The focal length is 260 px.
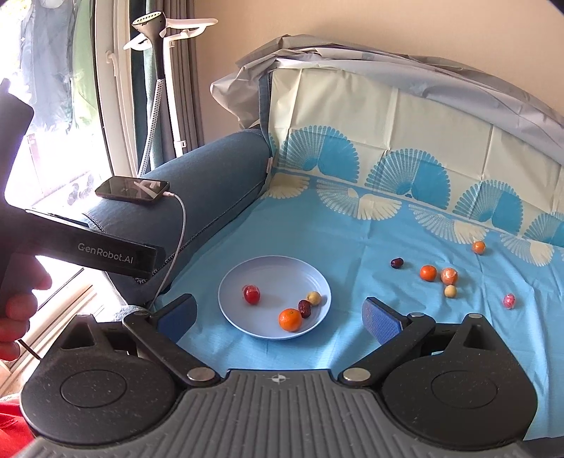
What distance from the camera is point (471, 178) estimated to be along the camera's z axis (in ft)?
2.09

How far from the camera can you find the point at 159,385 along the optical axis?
50 millimetres

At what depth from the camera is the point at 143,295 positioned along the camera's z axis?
16.62 inches

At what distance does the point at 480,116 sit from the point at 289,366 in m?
0.81

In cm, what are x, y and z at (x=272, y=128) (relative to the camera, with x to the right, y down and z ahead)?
(-2.6, -35.6, 82.9)

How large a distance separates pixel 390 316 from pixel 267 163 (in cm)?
77.9

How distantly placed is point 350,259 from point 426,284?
180mm

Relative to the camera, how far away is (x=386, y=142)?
709 mm

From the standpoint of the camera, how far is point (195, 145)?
116.3cm

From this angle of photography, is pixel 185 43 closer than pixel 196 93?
Yes

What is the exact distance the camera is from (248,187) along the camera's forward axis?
75.3cm

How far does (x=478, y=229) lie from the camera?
0.65 meters

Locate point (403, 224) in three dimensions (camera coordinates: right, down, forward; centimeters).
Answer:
(33.9, -3.0, 67.2)

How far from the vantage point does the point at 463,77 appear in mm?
550

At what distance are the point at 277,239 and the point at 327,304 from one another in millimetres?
224

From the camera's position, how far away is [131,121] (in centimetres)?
98.4

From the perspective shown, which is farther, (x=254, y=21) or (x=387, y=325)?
(x=254, y=21)

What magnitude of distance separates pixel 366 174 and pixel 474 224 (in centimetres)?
39.3

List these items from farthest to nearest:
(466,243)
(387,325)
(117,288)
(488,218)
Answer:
(488,218) → (466,243) → (117,288) → (387,325)

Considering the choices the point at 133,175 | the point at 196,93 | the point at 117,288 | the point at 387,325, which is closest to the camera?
the point at 387,325

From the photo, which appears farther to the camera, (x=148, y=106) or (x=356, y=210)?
(x=148, y=106)

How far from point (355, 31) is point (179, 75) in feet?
2.36

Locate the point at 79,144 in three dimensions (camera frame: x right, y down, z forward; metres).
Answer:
(-1.297, -0.589, 1.261)
